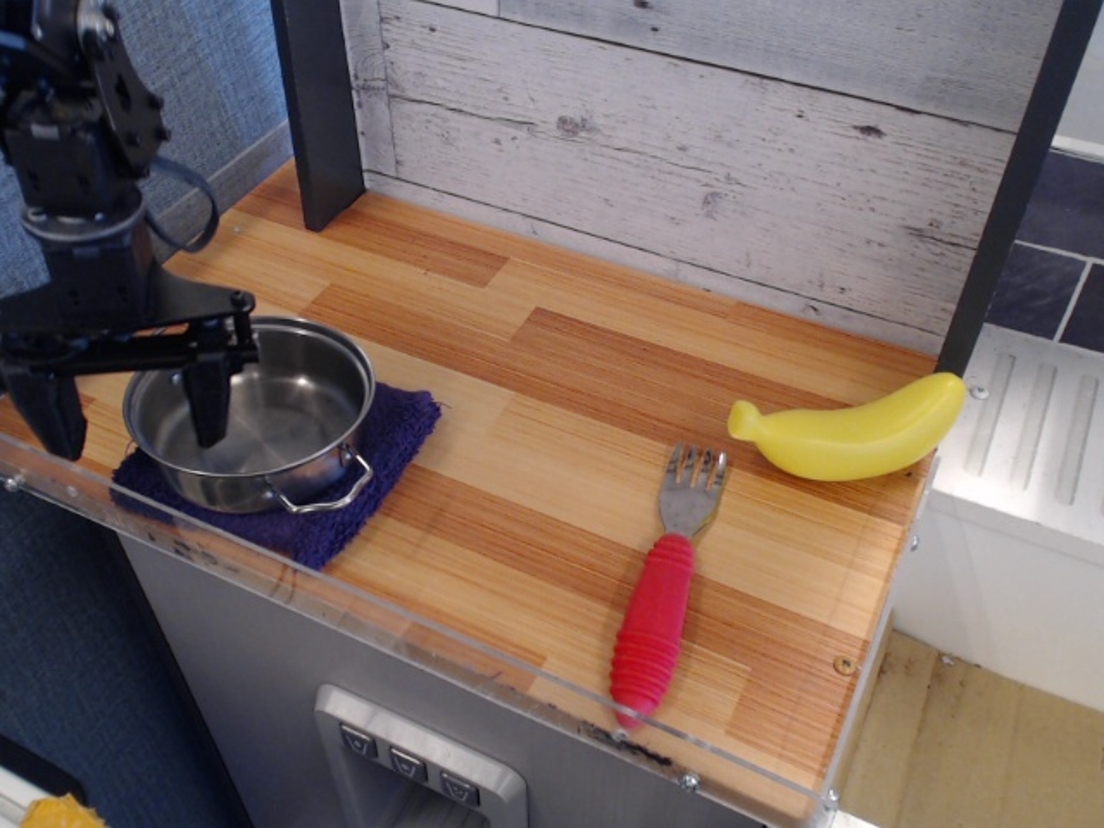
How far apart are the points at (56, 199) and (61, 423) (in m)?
0.097
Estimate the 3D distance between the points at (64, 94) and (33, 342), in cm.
9.8
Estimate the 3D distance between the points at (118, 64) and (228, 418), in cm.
14.4
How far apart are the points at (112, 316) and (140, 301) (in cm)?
1.2
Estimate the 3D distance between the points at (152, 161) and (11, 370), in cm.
9.5
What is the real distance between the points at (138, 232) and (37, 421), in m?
0.085
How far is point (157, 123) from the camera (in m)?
0.364
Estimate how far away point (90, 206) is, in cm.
34.5
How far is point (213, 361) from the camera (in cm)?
39.7
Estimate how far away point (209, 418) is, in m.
0.417
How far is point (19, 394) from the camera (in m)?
0.387
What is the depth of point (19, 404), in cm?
39.0
